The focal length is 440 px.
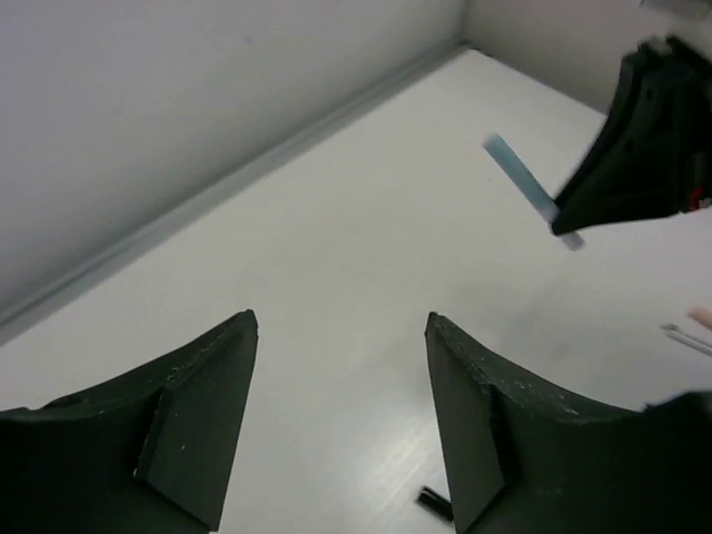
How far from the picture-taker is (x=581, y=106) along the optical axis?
0.70m

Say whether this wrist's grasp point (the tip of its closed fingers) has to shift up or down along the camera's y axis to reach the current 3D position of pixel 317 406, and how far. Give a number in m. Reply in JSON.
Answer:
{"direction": "down", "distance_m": 0.115}

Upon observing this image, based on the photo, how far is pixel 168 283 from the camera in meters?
0.49

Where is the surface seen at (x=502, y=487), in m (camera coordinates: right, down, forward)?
(0.023, 0.036, 0.071)

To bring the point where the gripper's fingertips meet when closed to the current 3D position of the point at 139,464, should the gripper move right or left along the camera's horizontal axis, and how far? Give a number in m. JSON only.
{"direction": "left", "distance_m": 0.031}

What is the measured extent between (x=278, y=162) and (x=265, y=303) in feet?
0.74

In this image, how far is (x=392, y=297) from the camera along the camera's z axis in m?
0.49

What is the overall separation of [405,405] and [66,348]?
35.3 centimetres

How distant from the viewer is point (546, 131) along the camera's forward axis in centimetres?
66.3

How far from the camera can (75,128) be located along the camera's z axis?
16.87 inches

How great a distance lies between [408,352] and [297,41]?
0.41m

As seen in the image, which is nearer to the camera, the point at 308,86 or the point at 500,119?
the point at 308,86

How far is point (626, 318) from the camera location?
0.48 metres

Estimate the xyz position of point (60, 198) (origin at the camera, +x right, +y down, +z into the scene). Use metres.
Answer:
(-0.317, -0.073, 0.457)

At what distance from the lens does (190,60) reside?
1.553ft

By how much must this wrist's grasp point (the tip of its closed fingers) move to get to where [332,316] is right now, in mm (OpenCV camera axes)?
(-24, 34, 325)

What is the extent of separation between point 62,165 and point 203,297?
19.3cm

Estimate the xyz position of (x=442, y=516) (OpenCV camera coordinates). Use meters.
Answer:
(0.070, 0.212, 0.368)

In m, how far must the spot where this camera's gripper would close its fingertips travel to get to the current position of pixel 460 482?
0.07

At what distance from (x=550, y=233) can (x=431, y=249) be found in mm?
157

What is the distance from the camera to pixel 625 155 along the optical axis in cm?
28.8

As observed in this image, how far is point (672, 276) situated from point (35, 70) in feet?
2.29

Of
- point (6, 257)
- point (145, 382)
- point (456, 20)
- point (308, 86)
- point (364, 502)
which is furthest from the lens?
point (456, 20)

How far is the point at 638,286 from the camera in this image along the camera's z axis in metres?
0.51

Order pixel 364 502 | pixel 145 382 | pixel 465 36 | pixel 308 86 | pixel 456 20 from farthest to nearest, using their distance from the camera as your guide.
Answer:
pixel 465 36 → pixel 456 20 → pixel 308 86 → pixel 364 502 → pixel 145 382

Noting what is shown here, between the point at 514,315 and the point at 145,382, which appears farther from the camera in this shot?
the point at 514,315

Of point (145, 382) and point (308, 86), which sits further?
point (308, 86)
